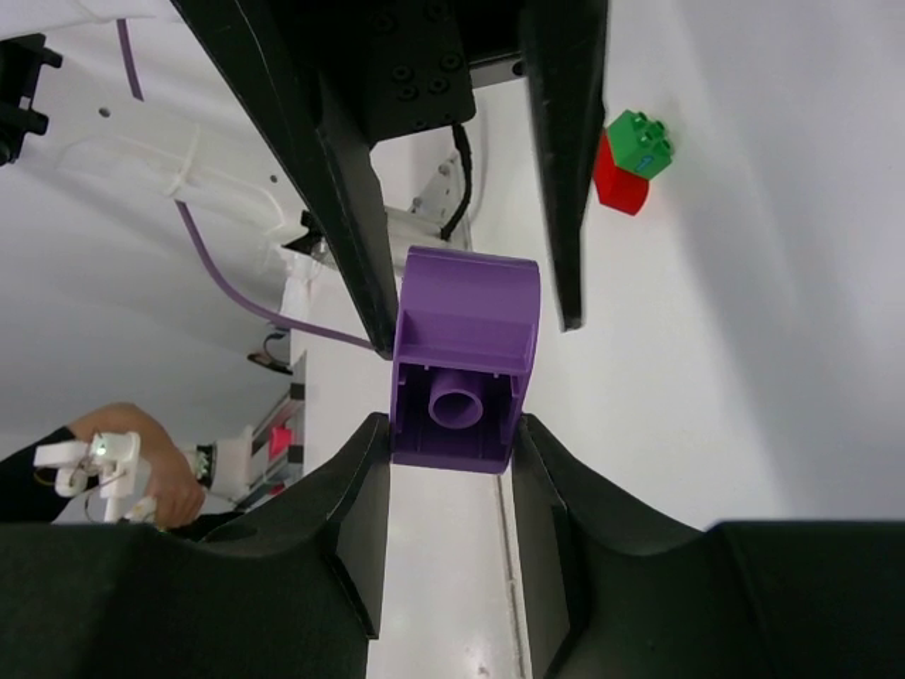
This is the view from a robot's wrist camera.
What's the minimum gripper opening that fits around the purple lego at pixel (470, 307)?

3.1 cm

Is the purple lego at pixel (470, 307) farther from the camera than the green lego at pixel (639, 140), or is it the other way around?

the green lego

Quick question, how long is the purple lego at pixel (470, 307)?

5.6 cm

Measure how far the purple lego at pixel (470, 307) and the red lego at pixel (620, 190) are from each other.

26.6 cm

